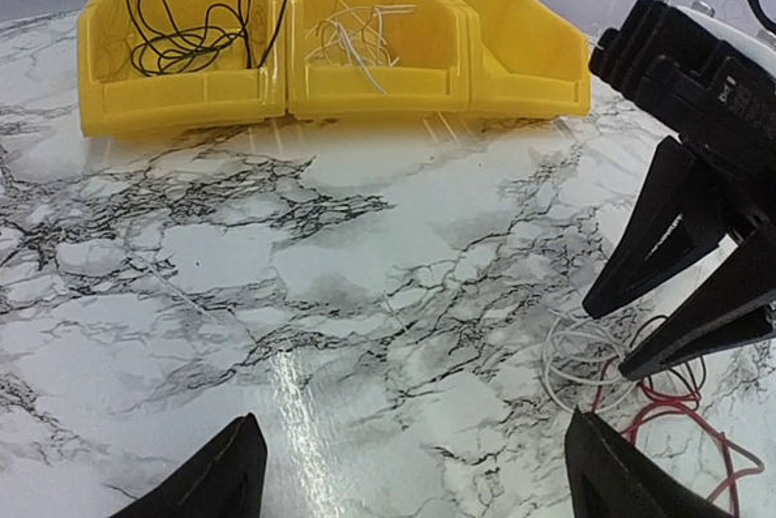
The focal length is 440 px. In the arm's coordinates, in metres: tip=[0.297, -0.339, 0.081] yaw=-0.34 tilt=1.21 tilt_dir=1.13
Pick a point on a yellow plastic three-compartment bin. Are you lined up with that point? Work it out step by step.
Yellow plastic three-compartment bin: pixel (479, 48)
Going straight down, the gripper lands at: (365, 486)
Gap right in the image ≈ 0.050 m
Gap up in the image ≈ 0.250 m
Image right, in the arm's axes = (cos(yaw), sin(yaw)) = (cos(-0.34), sin(-0.34)) = (0.943, -0.333)
Image up, in the arm's axes = (-sin(yaw), cos(yaw)) = (0.333, 0.943)
Move = gap right · image right + gap up · image up = 0.050 · (0.943, -0.333) + 0.250 · (0.333, 0.943) = (0.130, 0.219) m
Goal = tip + move = (0.297, -0.339) + (0.130, 0.219) = (0.427, -0.120) m
Length of the move = √(0.130² + 0.219²) = 0.255 m
Lined up (within 0.02 m)? 0.255 ≥ 0.02, so no
